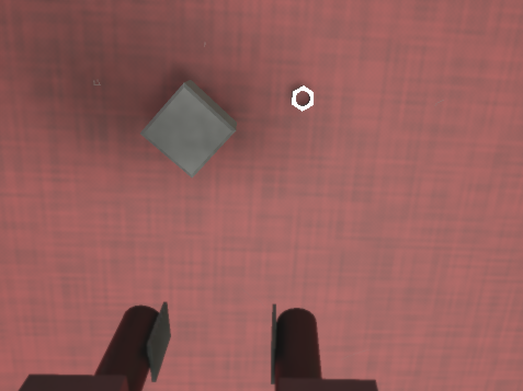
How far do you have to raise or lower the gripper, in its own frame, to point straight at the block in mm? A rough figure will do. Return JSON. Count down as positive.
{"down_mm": -36}

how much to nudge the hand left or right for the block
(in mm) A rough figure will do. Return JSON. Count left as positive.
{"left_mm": 20}

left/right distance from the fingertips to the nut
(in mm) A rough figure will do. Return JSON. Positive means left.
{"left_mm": -30}

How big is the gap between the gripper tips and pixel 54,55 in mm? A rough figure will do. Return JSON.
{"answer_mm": 144}

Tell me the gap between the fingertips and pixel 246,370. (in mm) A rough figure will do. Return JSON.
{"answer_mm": 138}

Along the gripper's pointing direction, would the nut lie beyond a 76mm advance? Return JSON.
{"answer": true}

